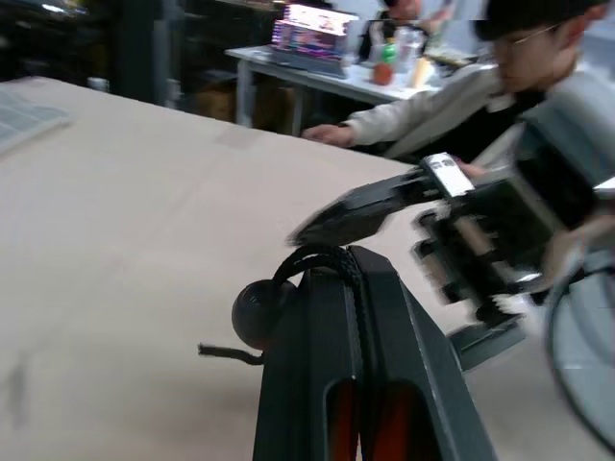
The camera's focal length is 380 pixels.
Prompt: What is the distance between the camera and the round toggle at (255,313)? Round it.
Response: approximately 4 inches

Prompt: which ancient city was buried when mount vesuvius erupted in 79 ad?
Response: pompeii was buried by that eruption, along with nearby herculaneum.

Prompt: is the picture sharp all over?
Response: no, the background and the arm on the right are pretty blurry.

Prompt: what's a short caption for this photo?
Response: black robot grippers over a pale table

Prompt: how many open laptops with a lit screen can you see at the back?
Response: just one

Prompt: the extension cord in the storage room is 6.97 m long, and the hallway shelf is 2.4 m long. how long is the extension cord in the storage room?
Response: the extension cord is 6.97 m long.

